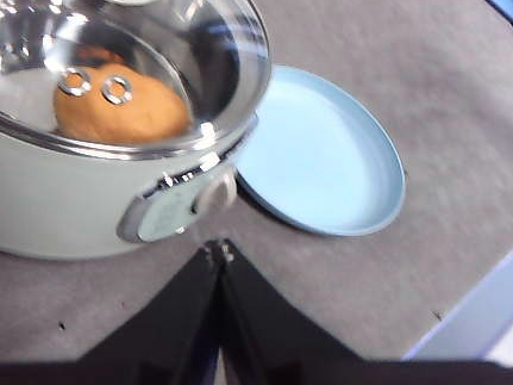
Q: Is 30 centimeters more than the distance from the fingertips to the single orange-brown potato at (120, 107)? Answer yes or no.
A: Yes.
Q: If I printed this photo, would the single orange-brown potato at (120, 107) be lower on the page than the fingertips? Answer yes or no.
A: No.
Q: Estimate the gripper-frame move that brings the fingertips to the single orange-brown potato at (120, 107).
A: 6.2 centimeters left, 2.4 centimeters down, 21.5 centimeters forward.
